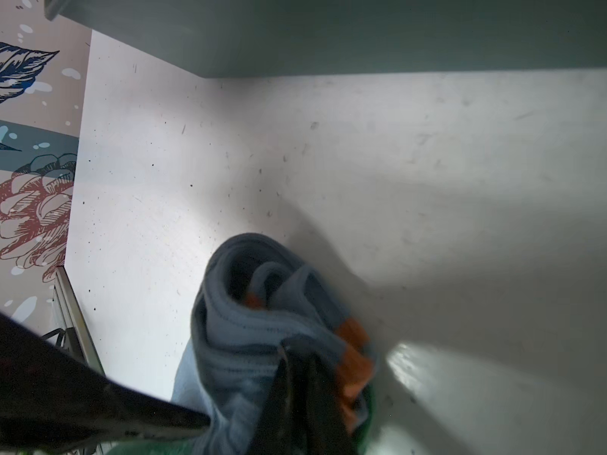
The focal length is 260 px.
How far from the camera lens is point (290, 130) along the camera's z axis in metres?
0.12

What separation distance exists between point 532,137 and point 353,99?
0.06m

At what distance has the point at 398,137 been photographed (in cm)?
9.1

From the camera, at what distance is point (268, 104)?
136 millimetres

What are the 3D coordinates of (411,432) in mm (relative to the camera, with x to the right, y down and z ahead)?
(38, 67, 90)

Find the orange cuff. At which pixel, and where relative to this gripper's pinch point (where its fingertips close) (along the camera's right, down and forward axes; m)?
[356,355], offset (0.020, -0.008, -0.007)

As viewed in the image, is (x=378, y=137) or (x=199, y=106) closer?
(x=378, y=137)

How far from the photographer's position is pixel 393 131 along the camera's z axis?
9.3cm

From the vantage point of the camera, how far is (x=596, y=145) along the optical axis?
0.06m

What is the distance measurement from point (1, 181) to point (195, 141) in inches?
22.28

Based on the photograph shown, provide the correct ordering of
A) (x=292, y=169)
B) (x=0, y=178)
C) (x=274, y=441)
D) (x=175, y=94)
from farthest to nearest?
(x=0, y=178), (x=175, y=94), (x=292, y=169), (x=274, y=441)

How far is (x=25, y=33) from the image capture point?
0.44 meters

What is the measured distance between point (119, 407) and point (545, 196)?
0.13 metres

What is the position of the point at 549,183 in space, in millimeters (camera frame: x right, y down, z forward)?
(64, -11, 67)

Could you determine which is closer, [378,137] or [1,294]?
[378,137]

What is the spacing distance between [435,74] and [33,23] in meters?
0.71

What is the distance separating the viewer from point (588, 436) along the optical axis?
0.06 meters

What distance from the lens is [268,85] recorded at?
5.42 inches
